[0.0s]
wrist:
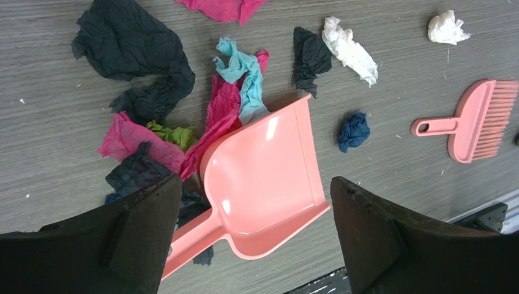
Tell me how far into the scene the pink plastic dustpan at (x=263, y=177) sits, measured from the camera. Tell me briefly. It's about 10.7 inches away.
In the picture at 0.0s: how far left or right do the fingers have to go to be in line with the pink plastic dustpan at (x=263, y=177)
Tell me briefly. Something like 0.3 inches right.
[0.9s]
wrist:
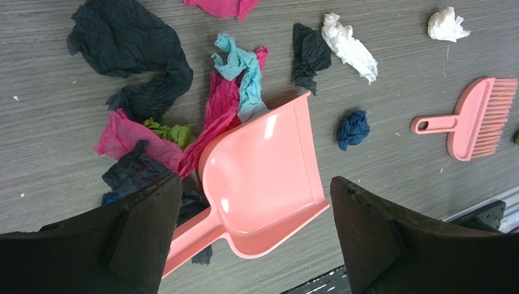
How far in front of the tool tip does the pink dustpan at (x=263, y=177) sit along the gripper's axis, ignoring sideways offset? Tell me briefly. Roughly 2.7 inches.
